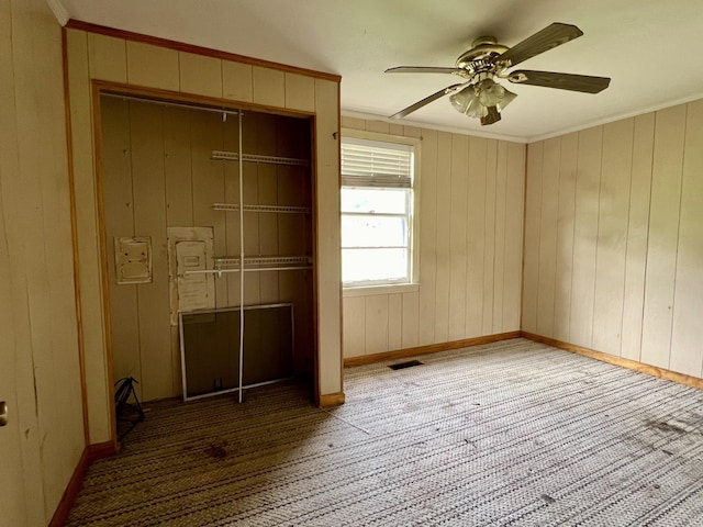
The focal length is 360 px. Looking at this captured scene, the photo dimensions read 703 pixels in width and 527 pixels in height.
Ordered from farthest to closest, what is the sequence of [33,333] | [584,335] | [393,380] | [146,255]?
[584,335]
[393,380]
[146,255]
[33,333]

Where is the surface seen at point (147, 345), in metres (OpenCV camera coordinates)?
(-1.54, 0.62, 2.75)

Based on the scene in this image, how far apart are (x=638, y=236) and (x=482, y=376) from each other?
195cm

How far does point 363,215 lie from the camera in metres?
3.54

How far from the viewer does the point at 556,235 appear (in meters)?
4.10

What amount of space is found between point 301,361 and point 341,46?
249cm

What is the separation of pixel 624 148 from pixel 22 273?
448cm

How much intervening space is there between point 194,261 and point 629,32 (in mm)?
3145

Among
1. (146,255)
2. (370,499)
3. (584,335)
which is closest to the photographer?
(370,499)

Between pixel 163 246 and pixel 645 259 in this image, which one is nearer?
pixel 163 246

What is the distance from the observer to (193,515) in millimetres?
1663

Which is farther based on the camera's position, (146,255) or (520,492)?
(146,255)

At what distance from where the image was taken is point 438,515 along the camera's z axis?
1670mm

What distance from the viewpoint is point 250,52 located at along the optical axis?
2.23 meters

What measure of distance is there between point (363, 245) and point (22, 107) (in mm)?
2618

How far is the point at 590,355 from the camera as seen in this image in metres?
3.83

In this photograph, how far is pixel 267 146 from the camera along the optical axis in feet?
10.0

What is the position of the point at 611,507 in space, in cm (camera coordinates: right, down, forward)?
(122, 115, 172)

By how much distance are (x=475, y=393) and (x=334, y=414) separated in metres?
1.17

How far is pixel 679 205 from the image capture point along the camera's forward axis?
3109 millimetres

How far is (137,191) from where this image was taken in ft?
8.69

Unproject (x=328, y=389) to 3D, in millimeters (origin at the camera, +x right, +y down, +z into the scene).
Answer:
(-168, 941, 2729)

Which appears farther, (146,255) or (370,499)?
(146,255)
